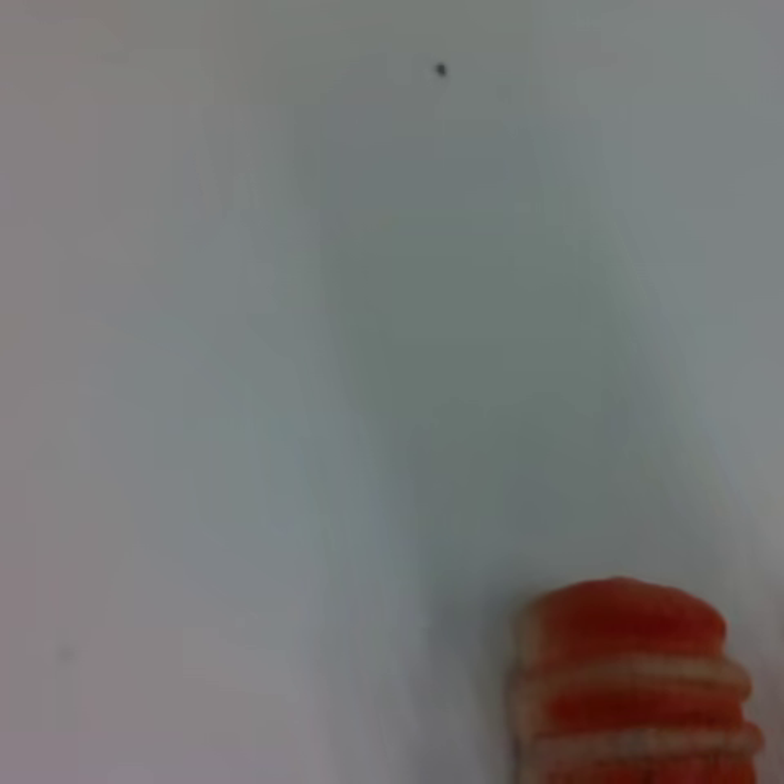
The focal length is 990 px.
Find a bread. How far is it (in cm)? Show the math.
Position in the image: (628, 696)
Opposite edges: (508, 681), (750, 681)
Size in the image = 750 - 508 = 242 px
Physical size ≈ 5.9 cm
Distance from the camera = focal length * physical size / size in the image = 990 * 5.9 / 242 = 24.1 cm
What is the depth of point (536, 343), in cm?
31.8
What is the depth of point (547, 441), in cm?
30.5
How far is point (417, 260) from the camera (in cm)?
31.4
